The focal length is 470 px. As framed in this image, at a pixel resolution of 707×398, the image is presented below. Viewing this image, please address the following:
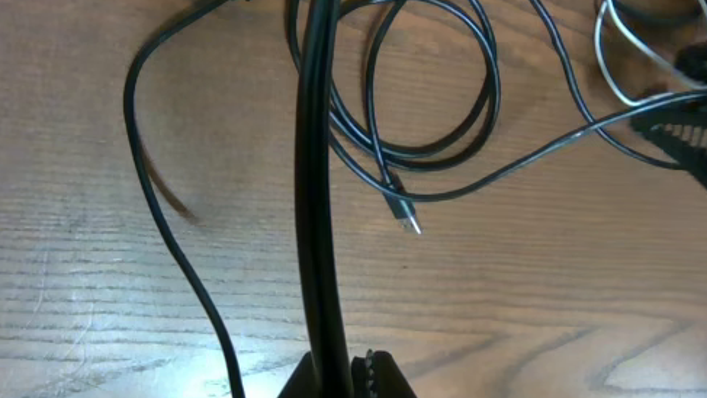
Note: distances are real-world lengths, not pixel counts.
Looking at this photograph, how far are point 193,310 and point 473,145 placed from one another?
193 mm

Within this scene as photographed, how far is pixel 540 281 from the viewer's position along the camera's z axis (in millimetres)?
334

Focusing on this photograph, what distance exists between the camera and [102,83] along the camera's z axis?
0.224m

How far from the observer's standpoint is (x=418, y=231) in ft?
0.965

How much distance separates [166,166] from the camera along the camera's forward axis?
0.239 metres

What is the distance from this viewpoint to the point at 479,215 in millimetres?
308

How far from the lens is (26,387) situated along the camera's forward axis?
0.228 metres

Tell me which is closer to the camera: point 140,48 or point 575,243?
point 140,48

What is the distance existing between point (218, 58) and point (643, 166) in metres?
0.311

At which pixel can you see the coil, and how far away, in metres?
(440, 80), 0.286 metres

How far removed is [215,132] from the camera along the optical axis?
0.245m

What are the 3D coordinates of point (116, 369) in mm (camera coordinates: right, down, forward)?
(-124, 89, 242)

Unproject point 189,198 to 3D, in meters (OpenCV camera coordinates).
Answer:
(-0.085, 0.000, 0.244)

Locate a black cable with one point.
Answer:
[314, 153]

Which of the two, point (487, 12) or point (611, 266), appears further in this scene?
point (611, 266)

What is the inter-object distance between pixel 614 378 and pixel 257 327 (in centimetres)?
29.4

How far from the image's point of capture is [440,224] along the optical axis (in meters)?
0.299

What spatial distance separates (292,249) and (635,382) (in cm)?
31.5

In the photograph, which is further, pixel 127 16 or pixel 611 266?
pixel 611 266
